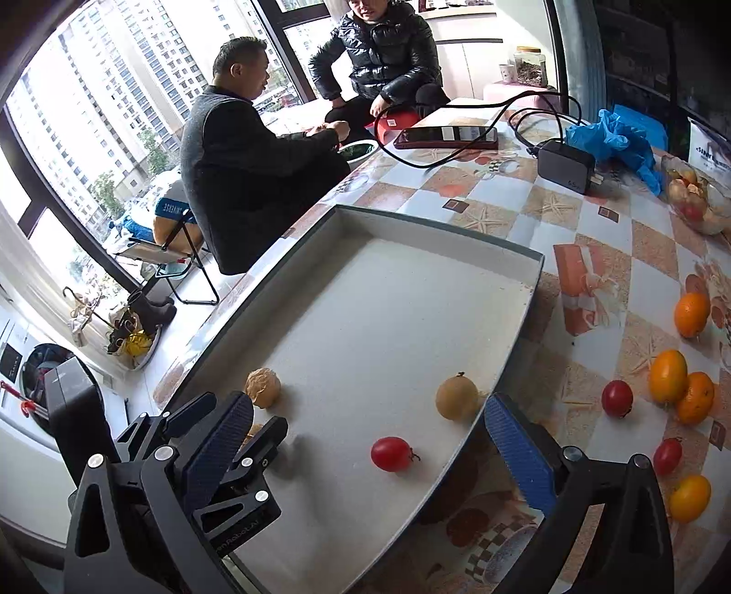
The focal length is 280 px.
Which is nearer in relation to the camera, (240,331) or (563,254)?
(563,254)

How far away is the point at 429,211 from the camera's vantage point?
0.280m

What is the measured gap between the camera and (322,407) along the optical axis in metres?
0.193

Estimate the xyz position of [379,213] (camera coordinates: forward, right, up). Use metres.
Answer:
(0.252, 0.010, 0.093)

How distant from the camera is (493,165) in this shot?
0.300 metres

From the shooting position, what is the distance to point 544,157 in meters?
0.239

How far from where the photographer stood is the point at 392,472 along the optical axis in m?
0.155

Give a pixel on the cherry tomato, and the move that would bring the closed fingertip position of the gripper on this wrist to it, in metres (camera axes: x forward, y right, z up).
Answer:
[392,453], offset (0.017, 0.012, -0.044)

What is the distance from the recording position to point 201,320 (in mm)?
1246

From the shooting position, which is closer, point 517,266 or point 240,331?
point 517,266

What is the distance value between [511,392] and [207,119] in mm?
869

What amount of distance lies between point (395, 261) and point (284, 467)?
196 mm

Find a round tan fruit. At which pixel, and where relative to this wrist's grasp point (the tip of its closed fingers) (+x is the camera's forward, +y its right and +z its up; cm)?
(457, 396), offset (1.9, 4.9, -1.1)

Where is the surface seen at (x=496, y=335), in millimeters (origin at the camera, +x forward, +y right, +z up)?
(184, 90, -16)

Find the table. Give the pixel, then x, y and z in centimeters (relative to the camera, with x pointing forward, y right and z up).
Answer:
(594, 256), at (18.7, 20.0, 4.9)

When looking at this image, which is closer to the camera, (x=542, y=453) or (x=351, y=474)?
(x=542, y=453)

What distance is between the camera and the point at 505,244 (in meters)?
0.189

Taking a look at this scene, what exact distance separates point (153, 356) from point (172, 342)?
0.189 meters

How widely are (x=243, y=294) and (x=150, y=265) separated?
5.342 ft

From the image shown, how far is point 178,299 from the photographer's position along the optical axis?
1382mm
